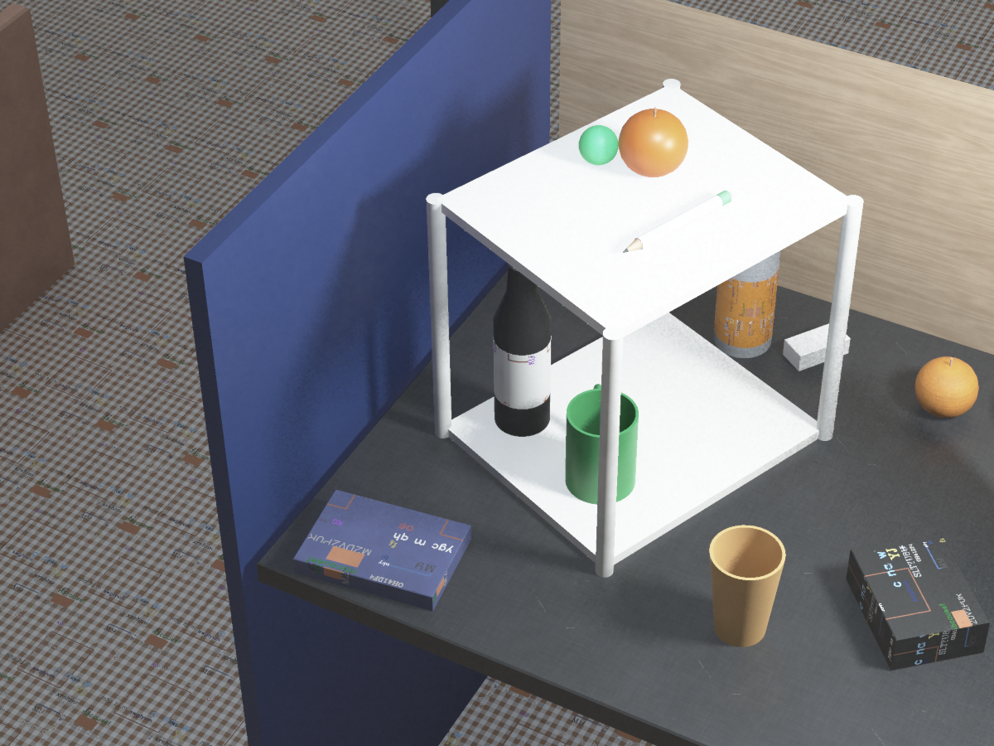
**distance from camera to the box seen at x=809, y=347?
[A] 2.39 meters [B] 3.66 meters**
A

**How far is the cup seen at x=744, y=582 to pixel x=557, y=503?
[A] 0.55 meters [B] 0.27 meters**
B

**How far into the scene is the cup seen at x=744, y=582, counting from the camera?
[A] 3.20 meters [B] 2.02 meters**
B

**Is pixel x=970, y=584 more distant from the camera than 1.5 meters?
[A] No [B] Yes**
B

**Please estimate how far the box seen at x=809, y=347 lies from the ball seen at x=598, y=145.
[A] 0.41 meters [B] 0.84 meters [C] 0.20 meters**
A

